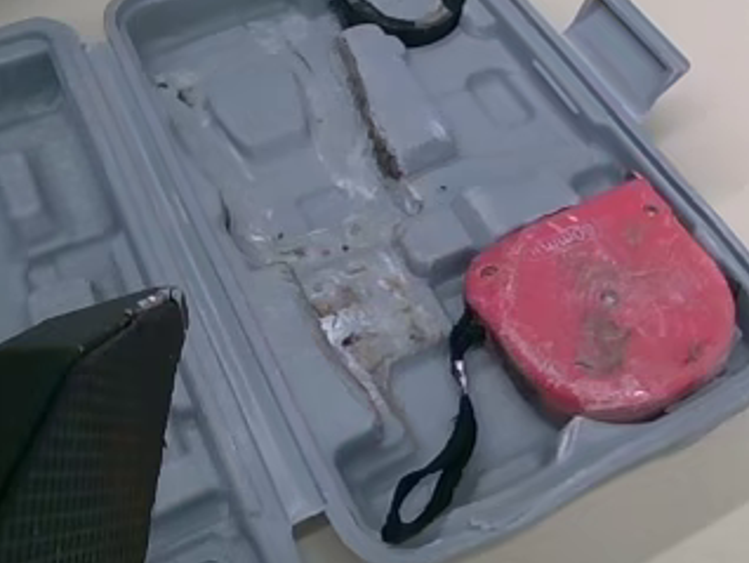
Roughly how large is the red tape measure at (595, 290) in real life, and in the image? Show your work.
Real span ≈ 5.8 cm
Edges: (546, 216), (673, 406)
Span in the image = √((673 − 546)² + (406 − 216)²) = 229 px
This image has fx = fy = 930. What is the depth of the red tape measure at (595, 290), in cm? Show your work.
Distance from the camera = focal length × real span / span in the image = 930 × 5.8 / 229 = 23.6 cm
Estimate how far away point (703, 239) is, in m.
0.242
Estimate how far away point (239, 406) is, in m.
0.212
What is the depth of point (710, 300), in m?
0.223
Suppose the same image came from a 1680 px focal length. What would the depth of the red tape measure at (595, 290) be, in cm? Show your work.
Distance from the camera = focal length × real span / span in the image = 1680 × 5.8 / 229 = 42.6 cm
